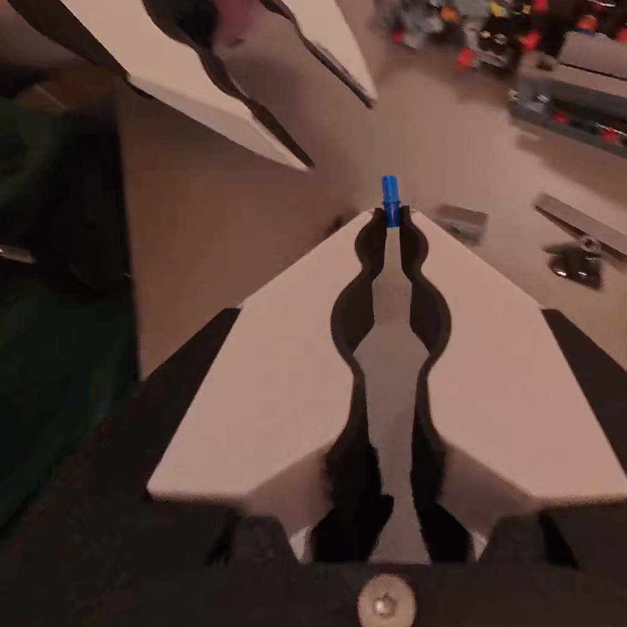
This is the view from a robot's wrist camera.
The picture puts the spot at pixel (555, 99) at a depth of 0.200 metres.
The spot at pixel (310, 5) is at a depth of 0.150 metres.
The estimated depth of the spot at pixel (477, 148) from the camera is 0.236 metres.
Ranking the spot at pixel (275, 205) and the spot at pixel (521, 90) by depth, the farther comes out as the spot at pixel (275, 205).
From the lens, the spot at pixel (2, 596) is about 0.063 metres away.
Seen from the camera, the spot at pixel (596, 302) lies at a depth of 0.200 metres.
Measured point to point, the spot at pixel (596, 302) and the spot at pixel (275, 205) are 0.171 metres apart.
